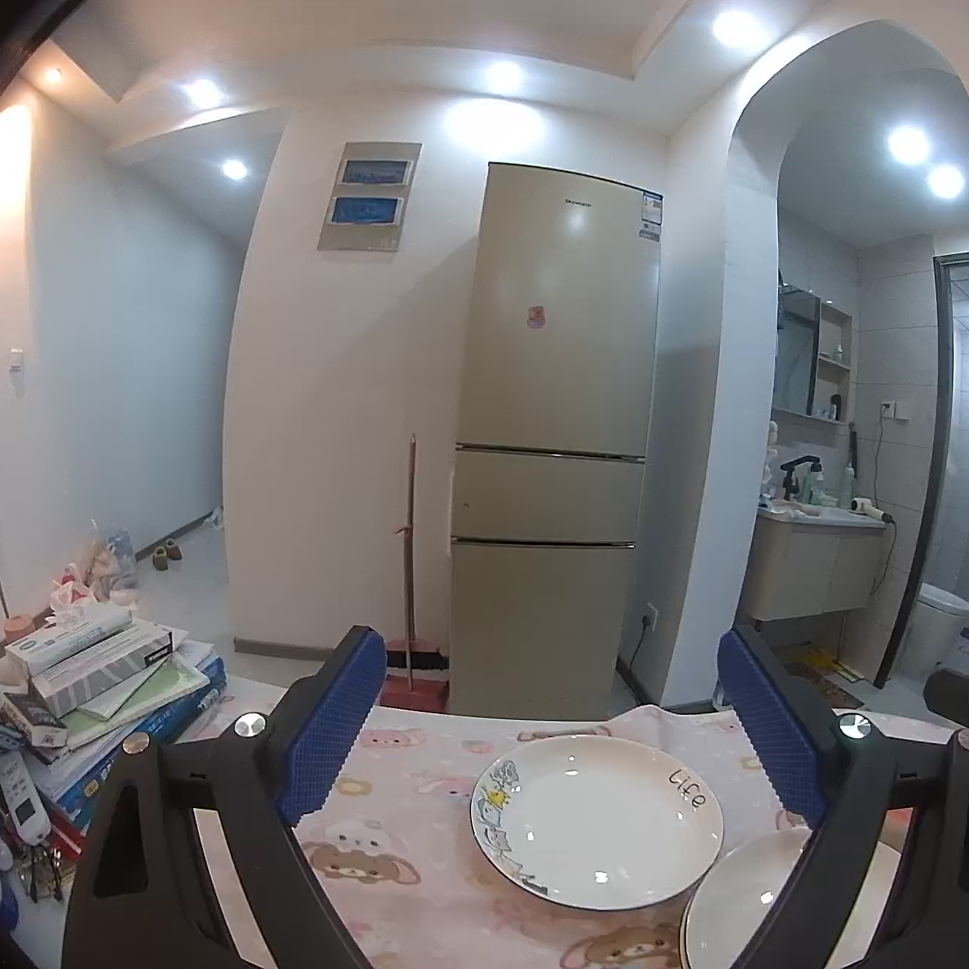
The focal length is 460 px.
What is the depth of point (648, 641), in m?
1.701
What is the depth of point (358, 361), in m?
1.481
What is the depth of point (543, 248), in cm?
108.8
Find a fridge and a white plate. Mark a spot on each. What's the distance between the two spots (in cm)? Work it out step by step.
Fridge: pixel (566, 277), depth: about 111.9 cm
White plate: pixel (591, 822), depth: about 31.6 cm
Gap in the image plane: about 86.9 cm
Depth gap = 111.9 - 31.6 = 80.3 cm
Total distance = sqrt(gap in the image plane^2 + depth gap^2) = sqrt(86.9^2 + 80.3^2) = 118.3 cm
